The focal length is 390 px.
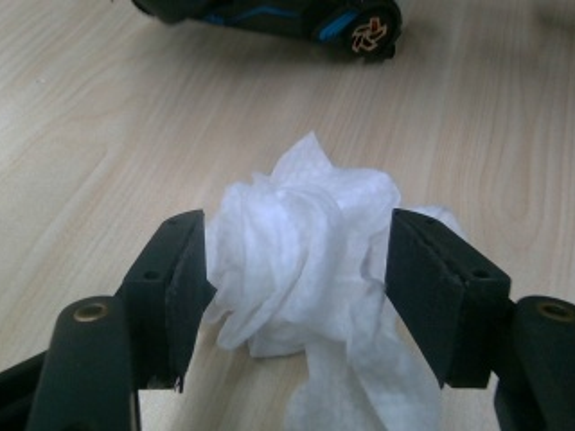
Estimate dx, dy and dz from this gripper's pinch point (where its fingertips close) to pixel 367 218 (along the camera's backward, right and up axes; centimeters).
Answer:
(-0.1, 2.2, 0.7)

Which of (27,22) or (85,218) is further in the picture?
(27,22)

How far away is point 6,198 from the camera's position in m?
0.135

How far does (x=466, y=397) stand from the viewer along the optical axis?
115 mm

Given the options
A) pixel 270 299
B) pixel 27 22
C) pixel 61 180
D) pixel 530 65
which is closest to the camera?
pixel 270 299

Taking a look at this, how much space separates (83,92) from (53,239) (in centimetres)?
7.1

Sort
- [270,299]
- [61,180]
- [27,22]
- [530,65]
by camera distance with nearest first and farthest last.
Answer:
1. [270,299]
2. [61,180]
3. [27,22]
4. [530,65]

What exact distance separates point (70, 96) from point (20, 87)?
0.076 ft

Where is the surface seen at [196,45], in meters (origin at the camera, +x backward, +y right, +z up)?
(-0.186, -0.044, 0.082)

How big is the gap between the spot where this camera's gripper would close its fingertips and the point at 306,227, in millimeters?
14

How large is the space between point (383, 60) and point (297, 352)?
147mm

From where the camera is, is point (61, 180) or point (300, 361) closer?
point (300, 361)

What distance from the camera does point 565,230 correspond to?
158 mm

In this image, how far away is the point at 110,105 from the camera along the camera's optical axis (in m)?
0.162

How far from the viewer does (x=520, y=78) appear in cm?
20.0

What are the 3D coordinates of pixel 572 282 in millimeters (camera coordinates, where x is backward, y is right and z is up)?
(-147, 102, -24)

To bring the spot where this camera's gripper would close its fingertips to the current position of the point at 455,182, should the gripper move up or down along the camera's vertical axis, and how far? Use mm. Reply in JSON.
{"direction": "up", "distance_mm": 21}

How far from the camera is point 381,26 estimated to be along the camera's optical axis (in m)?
0.182

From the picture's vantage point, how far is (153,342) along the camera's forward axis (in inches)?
2.58

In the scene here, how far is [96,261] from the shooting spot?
128 millimetres

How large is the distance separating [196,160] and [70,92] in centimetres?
6.7

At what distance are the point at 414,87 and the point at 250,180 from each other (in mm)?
95

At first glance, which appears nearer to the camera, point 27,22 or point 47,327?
point 47,327

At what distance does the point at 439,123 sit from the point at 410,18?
0.245ft

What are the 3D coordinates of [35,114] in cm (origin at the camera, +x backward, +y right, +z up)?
(-15.5, -10.6, 4.3)

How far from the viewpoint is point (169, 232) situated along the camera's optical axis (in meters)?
0.083

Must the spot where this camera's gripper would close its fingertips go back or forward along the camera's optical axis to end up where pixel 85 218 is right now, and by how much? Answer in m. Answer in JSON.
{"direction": "forward", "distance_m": 0.022}
